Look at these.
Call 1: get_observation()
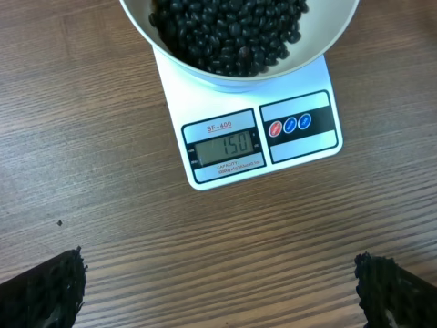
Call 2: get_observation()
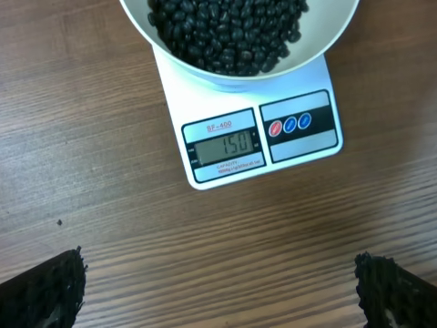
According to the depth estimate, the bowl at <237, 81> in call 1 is 19.1cm from the camera.
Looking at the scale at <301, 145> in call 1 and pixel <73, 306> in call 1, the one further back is the scale at <301, 145> in call 1.
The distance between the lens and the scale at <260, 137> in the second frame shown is 27.2cm.
